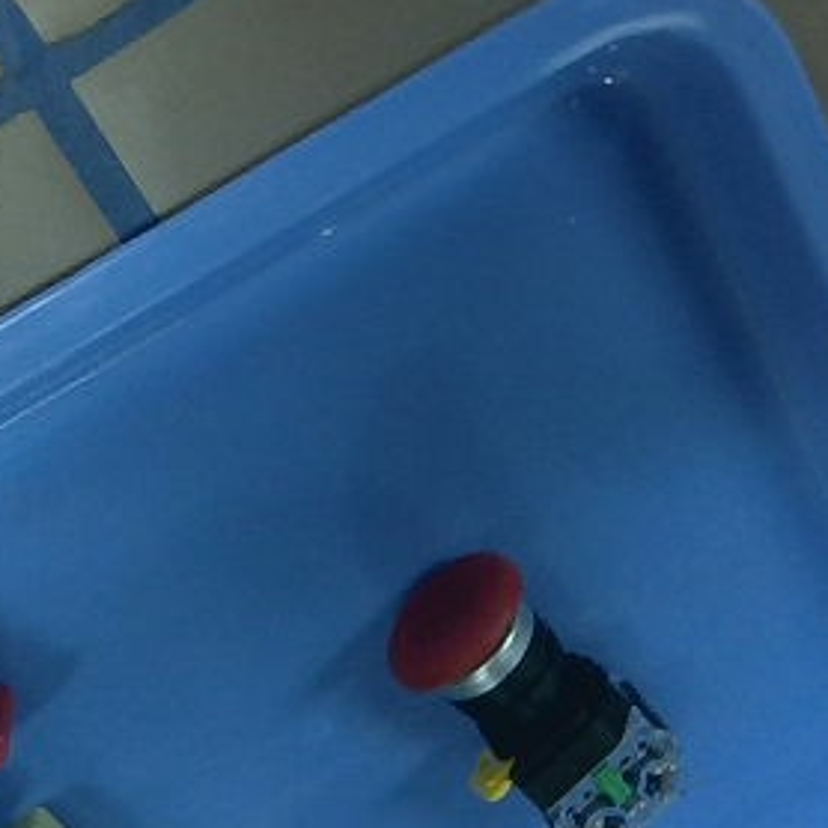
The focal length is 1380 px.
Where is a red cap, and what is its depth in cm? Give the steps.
Pixel: (457, 615)
Edge pixels: (397, 677), (511, 563)
Size in pixels = √((511 - 397)² + (677 - 563)²) = 161 px
True size ≈ 3.5 cm
Depth = focal length × true size / size in pixels = 1380 × 3.5 / 161 = 30.0 cm
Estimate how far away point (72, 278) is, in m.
0.27
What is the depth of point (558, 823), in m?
0.30
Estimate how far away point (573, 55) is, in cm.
25.9
